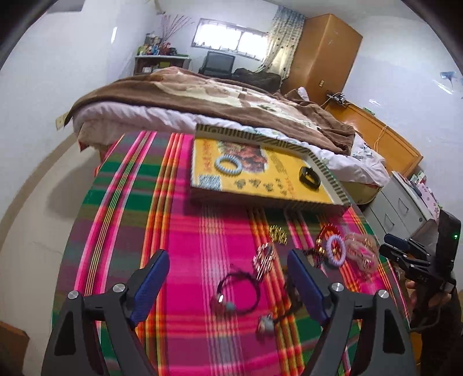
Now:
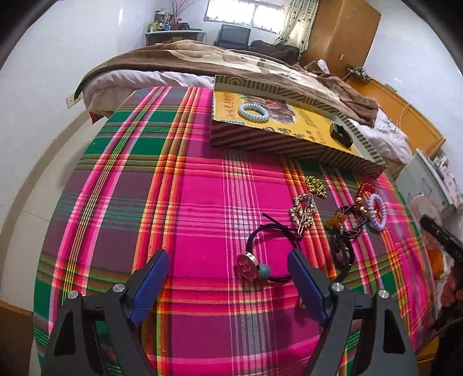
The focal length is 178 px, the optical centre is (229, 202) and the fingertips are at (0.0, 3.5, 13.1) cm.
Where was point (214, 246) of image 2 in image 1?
[194, 290]
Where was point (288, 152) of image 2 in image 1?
[256, 205]
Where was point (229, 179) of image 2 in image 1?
[204, 235]
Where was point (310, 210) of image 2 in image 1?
[270, 258]
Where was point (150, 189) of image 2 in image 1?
[143, 246]
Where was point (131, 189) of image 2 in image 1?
[128, 243]
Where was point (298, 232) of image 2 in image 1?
[257, 277]
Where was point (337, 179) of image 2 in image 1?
[300, 224]
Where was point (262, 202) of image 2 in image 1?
[230, 254]
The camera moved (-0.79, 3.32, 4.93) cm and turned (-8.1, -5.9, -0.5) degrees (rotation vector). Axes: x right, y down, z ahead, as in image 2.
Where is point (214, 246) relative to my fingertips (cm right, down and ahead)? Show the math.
Same point in image 1: (194, 290)
Lens distortion: too large to triangulate
Depth ≈ 13.3 cm
Right of the camera = (x − centre x) × depth ÷ focal length = (214 − 229) × 13.3 ÷ 178 = -1.1 cm
Down from the camera = (y − centre y) × depth ÷ focal length = (246 − 202) × 13.3 ÷ 178 = 3.3 cm
Offset = (right, down, depth) − fingertips = (-1.1, 3.3, 13.3) − (0.0, 3.5, 13.1) = (-1.1, -0.2, 0.2) cm
Would closing now pinch that exact spot? yes
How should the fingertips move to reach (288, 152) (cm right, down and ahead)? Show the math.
Same point in image 1: (256, 205)
Lens distortion: too large to triangulate
Depth ≈ 21.4 cm
Right of the camera ≈ 7.5 cm
Down from the camera ≈ -6.4 cm
Offset = (right, down, depth) − fingertips = (7.5, -6.4, 21.4) − (0.0, 3.5, 13.1) = (7.5, -9.9, 8.3) cm
Would closing now pinch that exact spot? no
